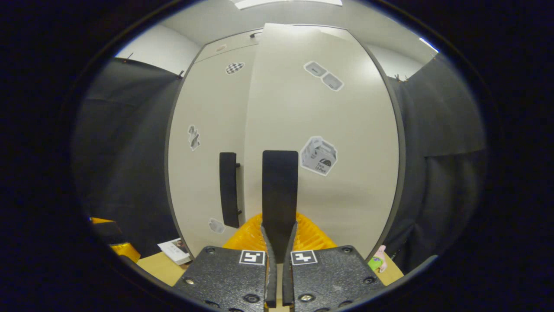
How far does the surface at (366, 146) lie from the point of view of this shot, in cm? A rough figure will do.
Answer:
15 cm.
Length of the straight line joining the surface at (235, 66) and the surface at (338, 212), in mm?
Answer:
294 mm.
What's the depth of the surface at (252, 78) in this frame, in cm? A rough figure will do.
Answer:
16 cm.
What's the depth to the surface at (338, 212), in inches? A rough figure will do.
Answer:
6 in.
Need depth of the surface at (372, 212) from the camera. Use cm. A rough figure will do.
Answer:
14 cm.
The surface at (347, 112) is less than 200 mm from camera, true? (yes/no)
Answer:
Yes.
